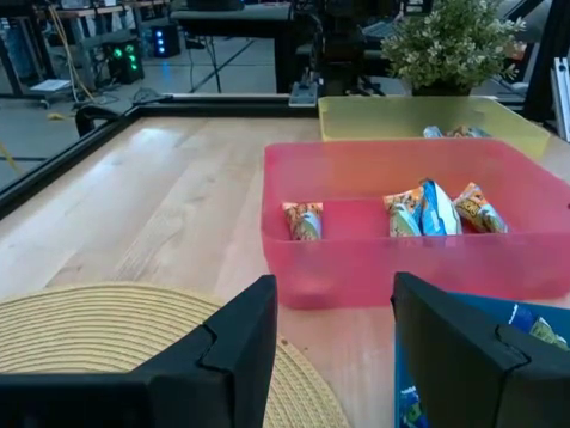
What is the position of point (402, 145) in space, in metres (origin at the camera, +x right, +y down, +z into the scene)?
(0.121, -0.071, 0.395)

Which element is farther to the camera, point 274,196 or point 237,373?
point 274,196

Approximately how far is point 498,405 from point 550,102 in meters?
0.786

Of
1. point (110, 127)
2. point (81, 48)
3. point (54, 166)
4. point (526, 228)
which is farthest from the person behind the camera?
point (81, 48)

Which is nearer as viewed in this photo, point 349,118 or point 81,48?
point 349,118

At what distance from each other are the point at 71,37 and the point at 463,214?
13.249 feet

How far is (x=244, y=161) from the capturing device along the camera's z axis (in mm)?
554

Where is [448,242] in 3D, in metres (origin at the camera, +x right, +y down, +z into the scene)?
(0.108, 0.019, 0.251)

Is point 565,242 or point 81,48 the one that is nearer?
point 565,242

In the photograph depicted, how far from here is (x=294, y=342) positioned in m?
0.265

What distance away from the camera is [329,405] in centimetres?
22.3

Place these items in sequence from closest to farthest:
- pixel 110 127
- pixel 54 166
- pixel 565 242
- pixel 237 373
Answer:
pixel 237 373
pixel 565 242
pixel 54 166
pixel 110 127

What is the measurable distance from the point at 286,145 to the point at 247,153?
184 millimetres

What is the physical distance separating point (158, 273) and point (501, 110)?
487mm

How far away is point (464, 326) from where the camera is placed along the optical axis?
2.79 inches

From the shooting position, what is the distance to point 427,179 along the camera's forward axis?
372 mm

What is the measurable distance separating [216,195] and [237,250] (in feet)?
0.398

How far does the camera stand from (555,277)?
0.275 m

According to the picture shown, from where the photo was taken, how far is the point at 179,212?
437 mm

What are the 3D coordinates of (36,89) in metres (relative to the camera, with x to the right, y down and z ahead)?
(-2.167, -1.089, 3.426)

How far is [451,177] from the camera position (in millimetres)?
402

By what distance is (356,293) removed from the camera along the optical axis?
27.7cm

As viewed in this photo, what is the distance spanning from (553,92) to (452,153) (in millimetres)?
387
